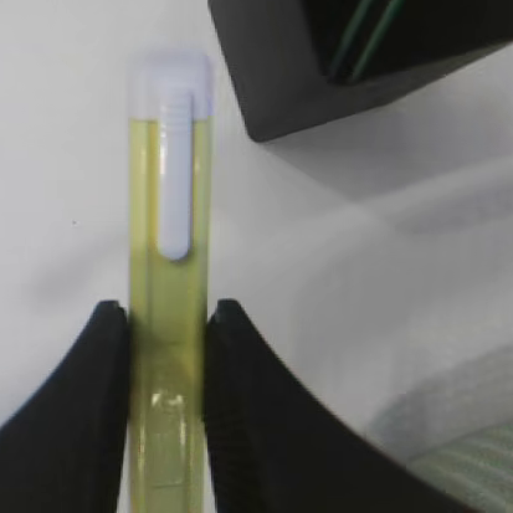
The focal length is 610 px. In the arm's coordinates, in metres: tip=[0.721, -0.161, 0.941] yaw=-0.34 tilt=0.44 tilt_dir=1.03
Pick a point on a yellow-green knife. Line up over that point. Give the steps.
Yellow-green knife: pixel (168, 203)
Going straight down, the gripper lands at: (164, 319)
Gap right in the image ≈ -0.001 m
Gap up in the image ≈ 0.023 m
Image right, in the arm's axes = (cos(yaw), sin(yaw)) = (cos(-0.34), sin(-0.34)) = (0.943, -0.333)
Image up, in the arm's axes = (-sin(yaw), cos(yaw)) = (0.333, 0.943)
Move = gap right × image right + gap up × image up = -0.001 × (0.943, -0.333) + 0.023 × (0.333, 0.943) = (0.007, 0.022) m
New position = tip + move = (0.721, -0.161) + (0.007, 0.022) = (0.728, -0.139) m
Distance to move = √(0.007² + 0.022²) = 0.023 m
Lined up before moving (within 0.02 m)? 0.023 ≥ 0.02, so no
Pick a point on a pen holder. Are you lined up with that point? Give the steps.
Pen holder: pixel (292, 55)
Going straight down, the gripper lands at: (164, 319)
Gap right in the image ≈ 0.051 m
Gap up in the image ≈ 0.070 m
Image right, in the arm's axes = (cos(yaw), sin(yaw)) = (cos(-0.34), sin(-0.34)) = (0.943, -0.333)
Image up, in the arm's axes = (-sin(yaw), cos(yaw)) = (0.333, 0.943)
Move = gap right × image right + gap up × image up = 0.051 × (0.943, -0.333) + 0.070 × (0.333, 0.943) = (0.071, 0.049) m
New position = tip + move = (0.721, -0.161) + (0.071, 0.049) = (0.792, -0.112) m
Distance to move = √(0.071² + 0.049²) = 0.086 m
Lined up (within 0.02 m)? 0.086 ≥ 0.02, so no
